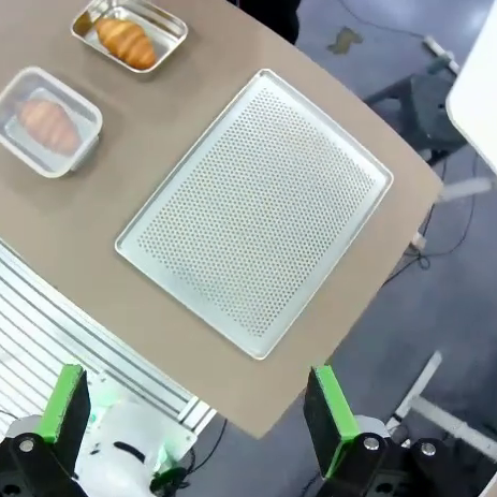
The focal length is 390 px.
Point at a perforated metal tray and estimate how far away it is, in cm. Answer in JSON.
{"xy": [260, 214], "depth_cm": 62.7}
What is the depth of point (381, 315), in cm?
150.7
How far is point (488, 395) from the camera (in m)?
1.531
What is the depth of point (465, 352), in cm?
152.4
